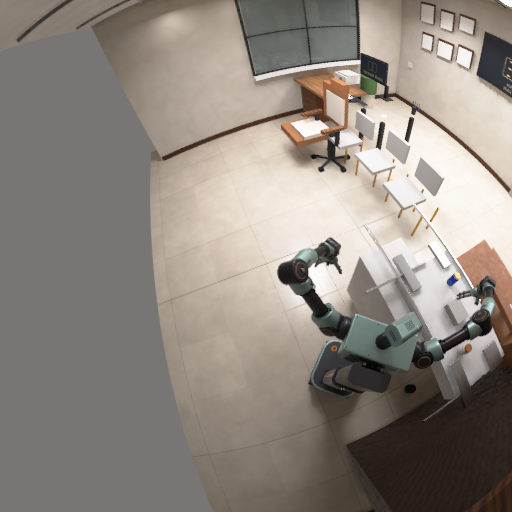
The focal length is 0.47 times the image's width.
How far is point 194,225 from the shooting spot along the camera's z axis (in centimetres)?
322.9

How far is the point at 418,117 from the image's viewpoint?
374.1 cm

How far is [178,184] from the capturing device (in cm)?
377.3

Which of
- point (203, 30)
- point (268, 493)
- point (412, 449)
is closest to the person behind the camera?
point (412, 449)

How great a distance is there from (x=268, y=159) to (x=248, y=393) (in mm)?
3281

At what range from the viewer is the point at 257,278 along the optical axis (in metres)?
2.655

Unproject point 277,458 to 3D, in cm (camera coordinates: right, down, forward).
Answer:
(19.9, 187.6, 167.9)

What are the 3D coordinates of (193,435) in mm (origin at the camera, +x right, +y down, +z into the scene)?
(-628, 1804, 1903)

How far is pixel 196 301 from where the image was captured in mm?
2653

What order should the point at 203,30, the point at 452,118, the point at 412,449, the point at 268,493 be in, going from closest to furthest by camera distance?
the point at 412,449 → the point at 268,493 → the point at 203,30 → the point at 452,118

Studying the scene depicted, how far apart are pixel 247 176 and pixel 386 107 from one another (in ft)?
11.976

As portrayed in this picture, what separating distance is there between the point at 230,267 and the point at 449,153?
4296 mm

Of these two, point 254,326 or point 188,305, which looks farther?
point 188,305

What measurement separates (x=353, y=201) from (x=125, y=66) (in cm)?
402.7

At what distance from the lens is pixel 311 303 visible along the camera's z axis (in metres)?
0.948

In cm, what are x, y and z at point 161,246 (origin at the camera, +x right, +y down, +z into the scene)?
(-130.7, -13.1, 316.4)

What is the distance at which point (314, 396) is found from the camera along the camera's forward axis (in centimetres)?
193.3

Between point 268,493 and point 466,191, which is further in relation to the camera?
point 466,191

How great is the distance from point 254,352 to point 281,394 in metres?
0.499

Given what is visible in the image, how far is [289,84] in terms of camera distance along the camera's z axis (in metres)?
3.720

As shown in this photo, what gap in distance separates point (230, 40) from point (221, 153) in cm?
205.1

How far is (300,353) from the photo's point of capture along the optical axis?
2168 mm

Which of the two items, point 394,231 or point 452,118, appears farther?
point 452,118
